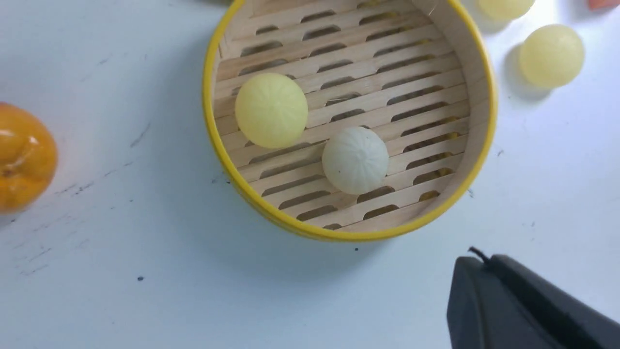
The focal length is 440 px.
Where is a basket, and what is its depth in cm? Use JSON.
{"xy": [384, 59], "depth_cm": 37.1}
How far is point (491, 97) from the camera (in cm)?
34.2
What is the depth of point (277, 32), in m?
0.367
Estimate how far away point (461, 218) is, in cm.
39.4
